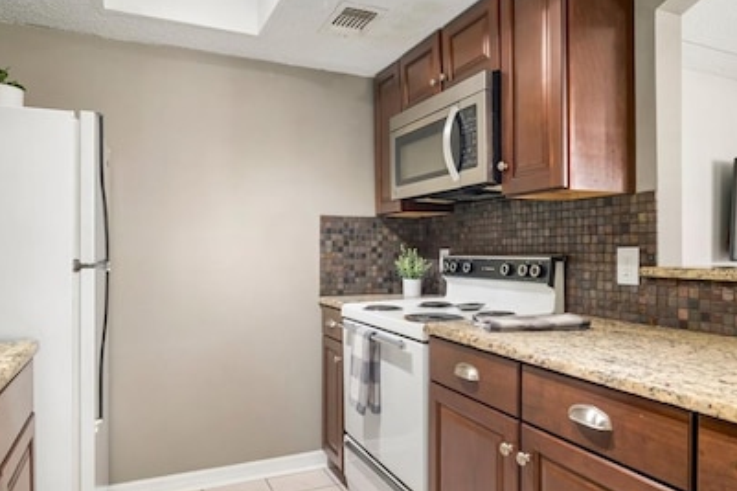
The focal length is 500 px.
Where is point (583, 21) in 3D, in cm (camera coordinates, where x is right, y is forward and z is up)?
(73, 173, 76)

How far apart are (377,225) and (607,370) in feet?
6.73

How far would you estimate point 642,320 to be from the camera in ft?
5.69

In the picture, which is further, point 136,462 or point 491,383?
point 136,462

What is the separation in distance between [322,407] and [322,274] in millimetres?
743

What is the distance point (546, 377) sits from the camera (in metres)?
1.22

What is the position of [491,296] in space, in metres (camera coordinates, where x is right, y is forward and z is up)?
(0.58, 2.34, -0.24)

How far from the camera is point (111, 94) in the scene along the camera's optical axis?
245 cm

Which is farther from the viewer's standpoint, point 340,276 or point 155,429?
point 340,276

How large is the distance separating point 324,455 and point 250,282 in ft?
3.48

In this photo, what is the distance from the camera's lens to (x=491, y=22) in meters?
1.99

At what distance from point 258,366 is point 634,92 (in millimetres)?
2141

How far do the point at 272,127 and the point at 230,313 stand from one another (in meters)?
1.03

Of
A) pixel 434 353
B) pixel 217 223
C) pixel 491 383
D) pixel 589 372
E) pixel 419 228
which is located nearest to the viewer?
pixel 589 372

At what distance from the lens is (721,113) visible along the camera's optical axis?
10.7 ft

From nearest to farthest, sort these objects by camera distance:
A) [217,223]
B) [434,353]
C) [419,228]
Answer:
[434,353] < [217,223] < [419,228]

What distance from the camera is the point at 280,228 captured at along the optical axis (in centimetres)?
277

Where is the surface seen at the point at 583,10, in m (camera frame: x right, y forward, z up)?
(0.73, 1.72, 0.79)

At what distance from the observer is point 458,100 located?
2.10 meters

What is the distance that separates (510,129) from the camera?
1926 mm

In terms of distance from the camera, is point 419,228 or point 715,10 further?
point 419,228

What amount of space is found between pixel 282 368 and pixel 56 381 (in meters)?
1.33

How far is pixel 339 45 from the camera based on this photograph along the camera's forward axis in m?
2.53
